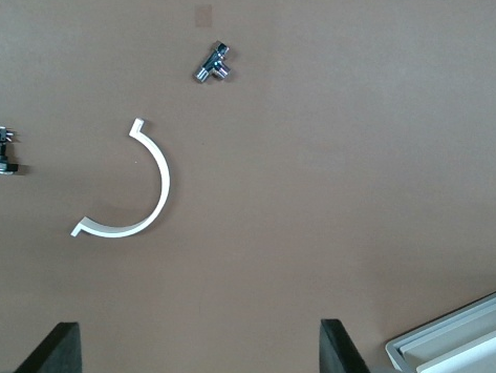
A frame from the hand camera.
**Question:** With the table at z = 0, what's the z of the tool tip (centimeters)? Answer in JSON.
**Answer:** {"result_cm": 43.0}

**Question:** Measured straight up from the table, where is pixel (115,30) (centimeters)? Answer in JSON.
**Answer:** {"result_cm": 0.0}

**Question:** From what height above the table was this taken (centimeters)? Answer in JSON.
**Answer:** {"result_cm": 58.2}

